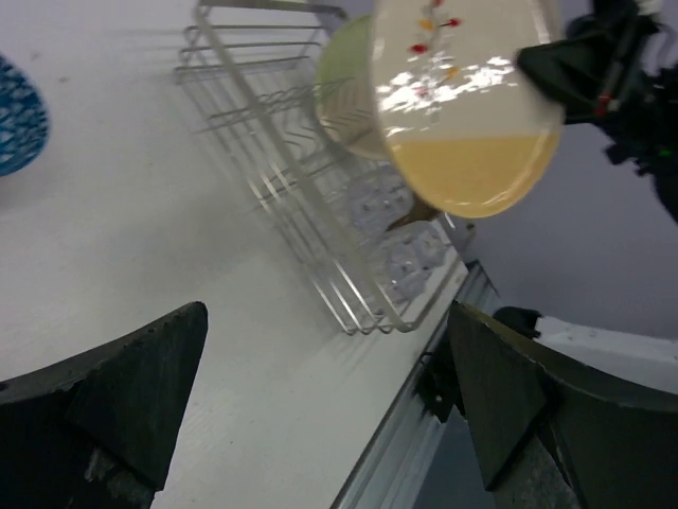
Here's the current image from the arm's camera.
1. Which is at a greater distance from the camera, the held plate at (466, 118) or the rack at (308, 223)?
The rack, by depth.
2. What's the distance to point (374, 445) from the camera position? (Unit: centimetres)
I'd estimate 48.5 centimetres.
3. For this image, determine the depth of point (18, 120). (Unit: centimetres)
31.2 centimetres from the camera.
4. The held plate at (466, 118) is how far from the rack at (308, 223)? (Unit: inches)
Approximately 11.2 inches.
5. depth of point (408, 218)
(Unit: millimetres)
About 570 millimetres from the camera.
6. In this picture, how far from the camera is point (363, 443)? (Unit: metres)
It's 0.480 metres away.
